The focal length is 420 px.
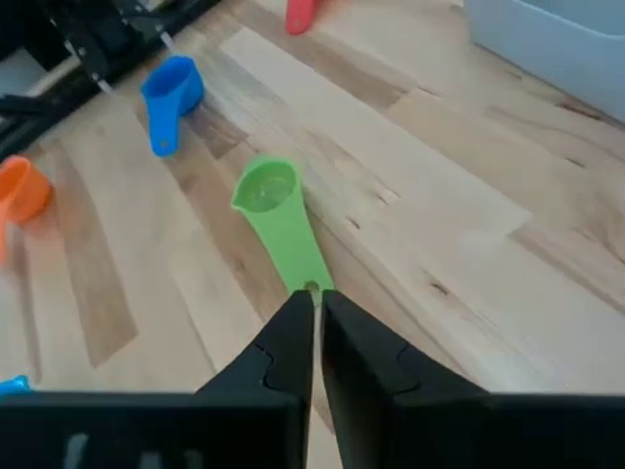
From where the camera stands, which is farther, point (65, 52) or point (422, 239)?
point (65, 52)

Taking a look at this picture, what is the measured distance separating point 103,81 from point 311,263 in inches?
17.37

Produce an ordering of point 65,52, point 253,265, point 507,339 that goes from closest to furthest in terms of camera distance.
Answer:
1. point 507,339
2. point 253,265
3. point 65,52

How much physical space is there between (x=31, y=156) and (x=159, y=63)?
211 millimetres

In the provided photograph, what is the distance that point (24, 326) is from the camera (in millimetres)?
362

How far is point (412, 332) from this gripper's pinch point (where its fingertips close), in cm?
15.7

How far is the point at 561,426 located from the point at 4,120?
73.3 cm

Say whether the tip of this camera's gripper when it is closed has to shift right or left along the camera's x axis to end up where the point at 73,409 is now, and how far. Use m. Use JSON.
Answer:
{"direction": "left", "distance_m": 0.020}

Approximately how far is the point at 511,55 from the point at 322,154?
159 mm

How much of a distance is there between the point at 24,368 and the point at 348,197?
305 mm

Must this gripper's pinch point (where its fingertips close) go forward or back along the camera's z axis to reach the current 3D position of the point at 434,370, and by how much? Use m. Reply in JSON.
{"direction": "back", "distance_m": 0.042}

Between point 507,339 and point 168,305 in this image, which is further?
point 168,305

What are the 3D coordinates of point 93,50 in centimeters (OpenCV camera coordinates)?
(-29.2, -24.5, 53.7)

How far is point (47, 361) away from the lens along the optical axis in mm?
330

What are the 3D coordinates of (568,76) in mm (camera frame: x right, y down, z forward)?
(168, -105, 293)

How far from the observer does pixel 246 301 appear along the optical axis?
0.300 m

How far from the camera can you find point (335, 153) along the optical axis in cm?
35.1

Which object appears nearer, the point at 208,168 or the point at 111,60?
the point at 208,168

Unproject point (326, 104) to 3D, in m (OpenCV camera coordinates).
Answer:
(0.012, -0.118, 0.387)

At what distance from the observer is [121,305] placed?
13.25 inches

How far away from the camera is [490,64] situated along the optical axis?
0.346 meters

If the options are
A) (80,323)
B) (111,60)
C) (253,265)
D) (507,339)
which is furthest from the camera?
(111,60)

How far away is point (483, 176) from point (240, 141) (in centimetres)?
21.9

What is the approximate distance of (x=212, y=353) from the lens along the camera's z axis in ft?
0.936

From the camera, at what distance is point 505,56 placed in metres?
0.338

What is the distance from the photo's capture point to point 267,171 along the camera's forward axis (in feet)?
1.112

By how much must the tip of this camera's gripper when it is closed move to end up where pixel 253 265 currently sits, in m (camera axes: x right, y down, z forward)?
(-0.046, 0.004, 0.206)
